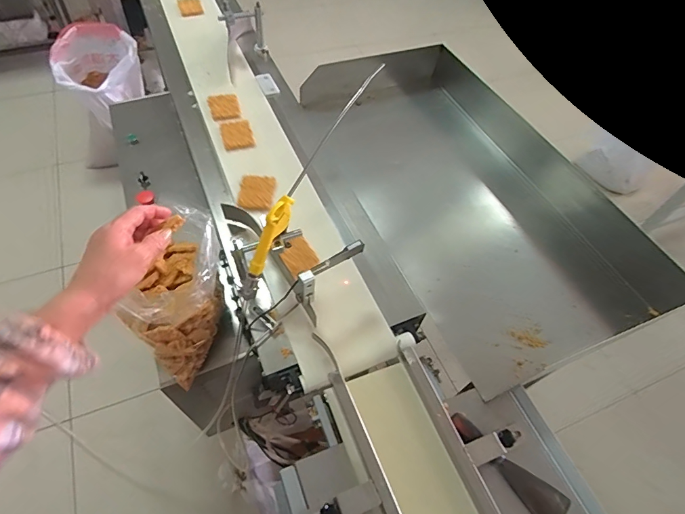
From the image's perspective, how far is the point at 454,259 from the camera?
2.608ft

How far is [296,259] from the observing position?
0.746m

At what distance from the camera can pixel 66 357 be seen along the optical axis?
0.344 metres

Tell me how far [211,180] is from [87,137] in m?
1.397

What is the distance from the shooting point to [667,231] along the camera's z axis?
2218 millimetres

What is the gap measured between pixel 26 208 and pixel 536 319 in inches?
83.72

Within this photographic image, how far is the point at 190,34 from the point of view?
1.185m

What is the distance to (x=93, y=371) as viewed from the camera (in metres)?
1.287

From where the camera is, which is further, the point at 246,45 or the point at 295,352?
the point at 246,45

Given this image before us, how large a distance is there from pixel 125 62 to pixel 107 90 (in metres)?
0.135

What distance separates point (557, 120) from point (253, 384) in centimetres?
236.3

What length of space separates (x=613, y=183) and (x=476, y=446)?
209.8 cm

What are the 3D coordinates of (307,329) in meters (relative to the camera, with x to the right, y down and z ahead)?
(-0.059, 0.120, 0.660)

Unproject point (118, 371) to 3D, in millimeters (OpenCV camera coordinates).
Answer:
(-750, 382, 1315)

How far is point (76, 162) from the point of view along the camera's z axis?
1861mm

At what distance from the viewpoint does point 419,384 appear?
624 mm

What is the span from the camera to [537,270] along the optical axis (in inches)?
31.29

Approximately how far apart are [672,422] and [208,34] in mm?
2058

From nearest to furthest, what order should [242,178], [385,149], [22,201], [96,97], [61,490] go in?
1. [242,178]
2. [385,149]
3. [61,490]
4. [96,97]
5. [22,201]

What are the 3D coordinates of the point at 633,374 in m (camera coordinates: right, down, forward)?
(1.103, 0.447, 1.583)

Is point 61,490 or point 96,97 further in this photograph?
point 96,97

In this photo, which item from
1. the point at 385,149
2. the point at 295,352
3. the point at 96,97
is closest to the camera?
the point at 295,352

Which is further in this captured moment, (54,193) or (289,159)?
(54,193)
